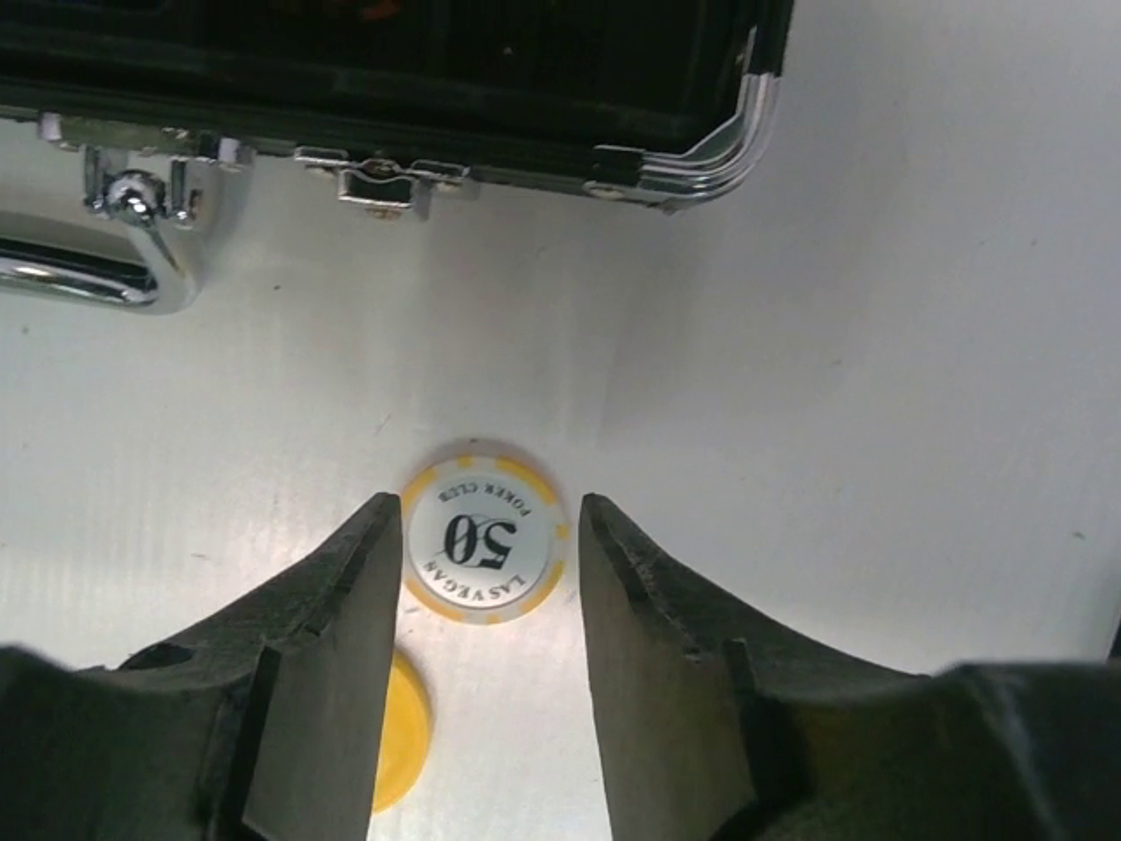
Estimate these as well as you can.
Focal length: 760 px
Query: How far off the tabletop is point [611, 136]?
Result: 3.9 cm
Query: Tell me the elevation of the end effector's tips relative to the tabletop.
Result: 1.9 cm
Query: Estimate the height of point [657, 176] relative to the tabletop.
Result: 3.9 cm
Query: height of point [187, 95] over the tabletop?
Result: 3.9 cm
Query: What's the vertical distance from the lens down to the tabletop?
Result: 16.2 cm
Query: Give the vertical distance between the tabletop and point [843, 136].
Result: 0.0 cm
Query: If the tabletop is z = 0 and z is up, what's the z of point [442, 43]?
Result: 2.6 cm
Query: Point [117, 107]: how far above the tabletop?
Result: 3.9 cm
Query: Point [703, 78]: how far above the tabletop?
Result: 3.1 cm
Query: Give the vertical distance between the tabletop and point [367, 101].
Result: 4.0 cm
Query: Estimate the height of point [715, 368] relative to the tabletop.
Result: 0.0 cm
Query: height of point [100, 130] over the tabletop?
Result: 3.7 cm
